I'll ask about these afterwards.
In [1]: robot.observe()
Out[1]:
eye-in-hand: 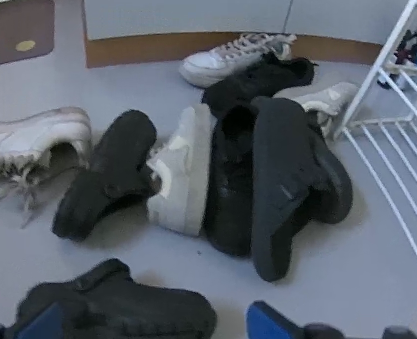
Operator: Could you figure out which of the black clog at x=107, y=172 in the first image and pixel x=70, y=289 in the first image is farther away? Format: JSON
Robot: {"estimate": "black clog at x=107, y=172 in the first image"}
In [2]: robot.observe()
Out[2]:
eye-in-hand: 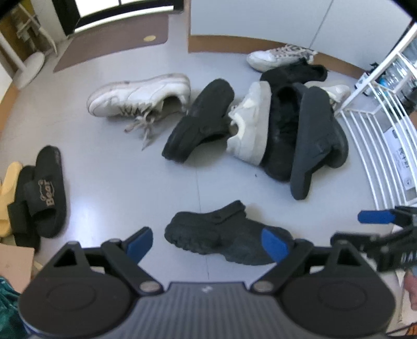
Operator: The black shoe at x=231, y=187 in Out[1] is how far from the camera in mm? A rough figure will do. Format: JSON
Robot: {"estimate_mm": 602}
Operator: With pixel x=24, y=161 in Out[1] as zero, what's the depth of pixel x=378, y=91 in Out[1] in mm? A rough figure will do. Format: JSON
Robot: {"estimate_mm": 465}
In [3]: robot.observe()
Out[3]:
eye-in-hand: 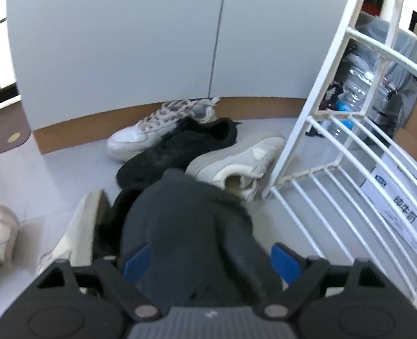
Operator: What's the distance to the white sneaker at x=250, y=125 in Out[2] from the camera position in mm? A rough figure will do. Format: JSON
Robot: {"estimate_mm": 436}
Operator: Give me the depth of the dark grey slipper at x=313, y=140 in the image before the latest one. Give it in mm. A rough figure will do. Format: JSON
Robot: {"estimate_mm": 384}
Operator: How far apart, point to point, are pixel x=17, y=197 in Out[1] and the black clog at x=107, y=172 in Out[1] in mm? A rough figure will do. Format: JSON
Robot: {"estimate_mm": 203}
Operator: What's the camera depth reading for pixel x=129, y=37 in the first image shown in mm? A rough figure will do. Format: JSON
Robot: {"estimate_mm": 827}
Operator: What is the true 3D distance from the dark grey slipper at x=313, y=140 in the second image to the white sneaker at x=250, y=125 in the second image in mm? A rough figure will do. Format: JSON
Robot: {"estimate_mm": 153}
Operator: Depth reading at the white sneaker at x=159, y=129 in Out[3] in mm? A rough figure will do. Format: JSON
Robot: {"estimate_mm": 496}
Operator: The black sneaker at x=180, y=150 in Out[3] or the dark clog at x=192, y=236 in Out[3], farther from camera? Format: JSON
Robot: {"estimate": "black sneaker"}
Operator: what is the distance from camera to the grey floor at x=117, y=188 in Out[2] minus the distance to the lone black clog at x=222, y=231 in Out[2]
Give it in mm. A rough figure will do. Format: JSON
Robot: {"estimate_mm": 105}
